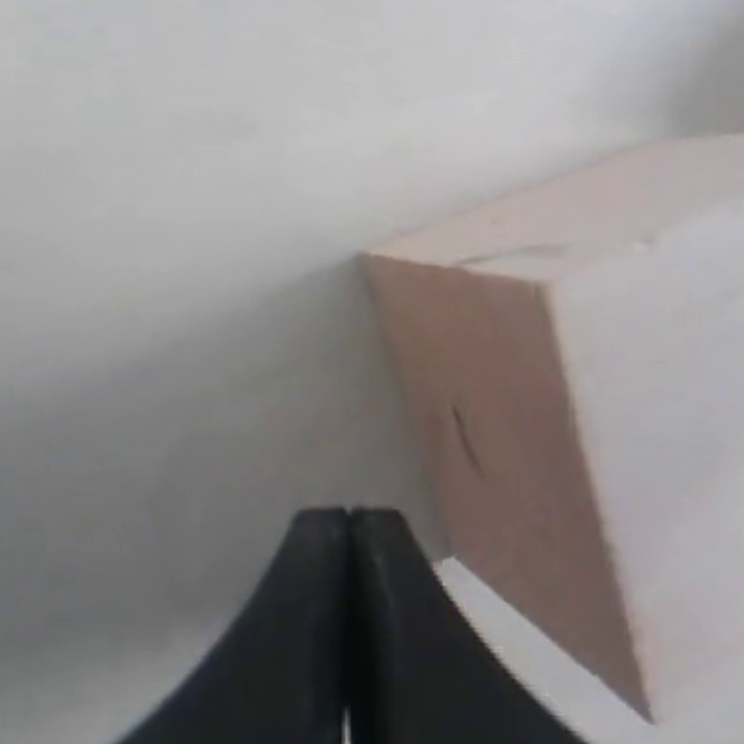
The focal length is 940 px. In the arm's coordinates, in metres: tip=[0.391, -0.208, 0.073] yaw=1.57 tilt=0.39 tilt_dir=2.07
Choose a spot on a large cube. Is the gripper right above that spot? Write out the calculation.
Large cube: at (680, 357)
Where the gripper would land: (213, 407)
Error right in the image ≈ 0.055 m
Error up in the image ≈ 0.023 m
Image right, in the arm's axes = (cos(yaw), sin(yaw)) = (cos(1.57), sin(1.57)) = (0.001, 1.000)
Image up, in the arm's axes = (-sin(yaw), cos(yaw)) = (-1.000, 0.001)
Move = error right * image right + error up * image up = 0.055 * (0.001, 1.000) + 0.023 * (-1.000, 0.001) = (-0.023, 0.055) m
Target = tip + move = (0.391, -0.208) + (-0.023, 0.055) = (0.368, -0.153) m
Distance to move = sqrt((-0.023)^2 + 0.055^2) = 0.060 m
Lined up (within 0.02 m)? 0.060 >= 0.02, so no
